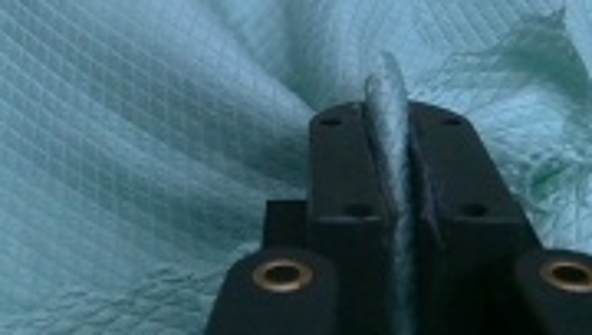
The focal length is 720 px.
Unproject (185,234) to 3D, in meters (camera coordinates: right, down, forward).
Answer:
(-0.016, 0.010, 0.109)

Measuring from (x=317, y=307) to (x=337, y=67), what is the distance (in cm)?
6.3

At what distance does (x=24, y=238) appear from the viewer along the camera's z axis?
0.348 feet

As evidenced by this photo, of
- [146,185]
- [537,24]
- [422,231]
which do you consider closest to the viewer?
[422,231]

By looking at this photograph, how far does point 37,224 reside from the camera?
0.353 feet

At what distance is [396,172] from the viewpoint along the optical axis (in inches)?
3.70

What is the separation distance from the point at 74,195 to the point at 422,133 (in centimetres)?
5.4

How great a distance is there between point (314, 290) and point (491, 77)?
0.264 ft

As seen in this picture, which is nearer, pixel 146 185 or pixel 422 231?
pixel 422 231

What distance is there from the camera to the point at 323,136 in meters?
0.094

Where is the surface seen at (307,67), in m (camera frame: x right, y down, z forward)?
(0.002, -0.018, 0.128)

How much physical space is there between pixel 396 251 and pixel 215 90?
42 millimetres

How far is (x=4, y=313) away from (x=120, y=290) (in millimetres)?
15

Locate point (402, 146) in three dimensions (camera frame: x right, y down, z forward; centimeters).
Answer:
(1.5, -0.3, 9.7)

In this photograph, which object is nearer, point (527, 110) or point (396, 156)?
point (396, 156)

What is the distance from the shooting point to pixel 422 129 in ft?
0.318

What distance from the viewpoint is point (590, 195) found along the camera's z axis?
4.26 inches

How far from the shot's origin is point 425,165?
8.8 centimetres

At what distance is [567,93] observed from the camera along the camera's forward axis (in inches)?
5.06

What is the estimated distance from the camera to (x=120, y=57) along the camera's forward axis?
0.120m

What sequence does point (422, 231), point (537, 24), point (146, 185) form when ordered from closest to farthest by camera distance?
point (422, 231), point (146, 185), point (537, 24)

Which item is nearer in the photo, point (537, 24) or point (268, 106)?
point (268, 106)
